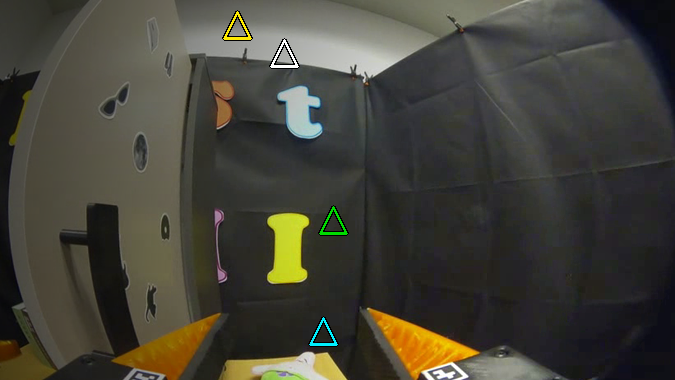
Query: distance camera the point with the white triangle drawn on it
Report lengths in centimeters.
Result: 111.0
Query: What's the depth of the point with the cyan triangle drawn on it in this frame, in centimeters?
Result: 101.6
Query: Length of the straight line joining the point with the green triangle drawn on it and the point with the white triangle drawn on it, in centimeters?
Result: 93.3
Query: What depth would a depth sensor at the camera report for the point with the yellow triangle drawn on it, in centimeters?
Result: 103.8
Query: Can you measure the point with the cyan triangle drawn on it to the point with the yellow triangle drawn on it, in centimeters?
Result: 173.4
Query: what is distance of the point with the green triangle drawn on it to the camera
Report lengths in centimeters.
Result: 107.4
